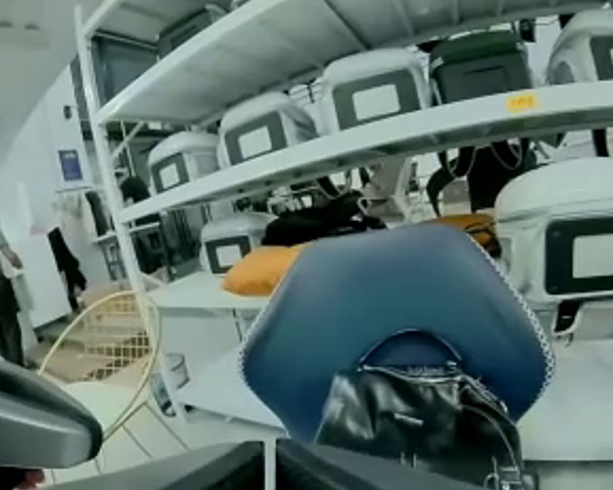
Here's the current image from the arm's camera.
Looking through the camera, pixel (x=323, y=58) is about 1.252 metres away.
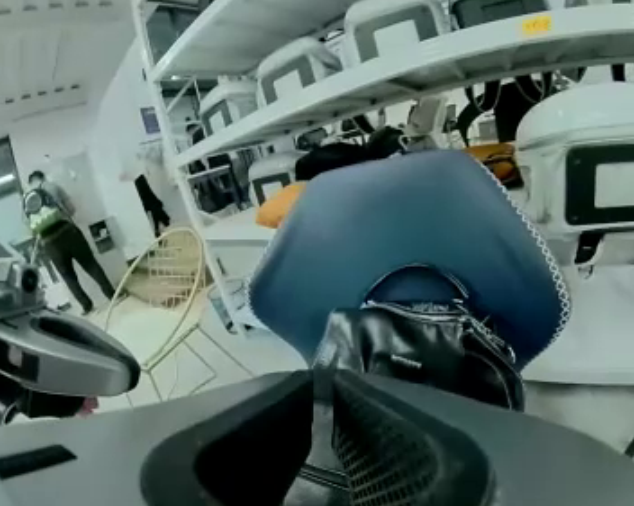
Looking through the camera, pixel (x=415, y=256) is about 0.380 metres away.
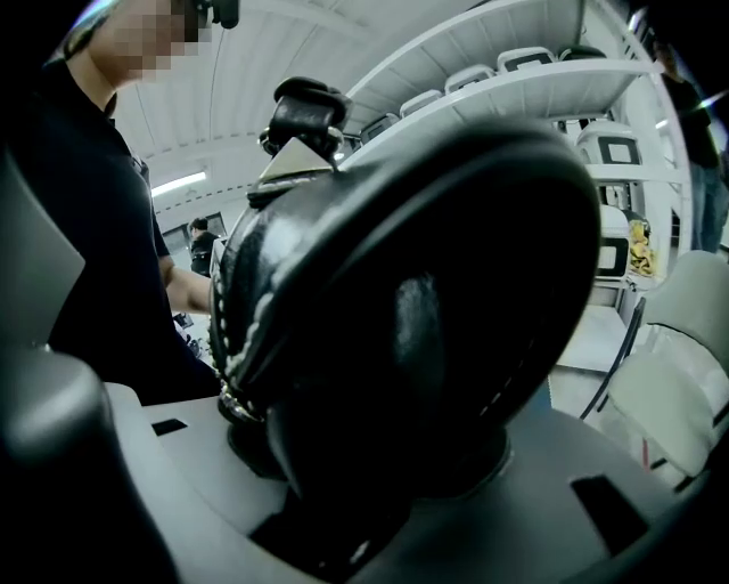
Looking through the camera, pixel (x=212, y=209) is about 3.105 metres away.
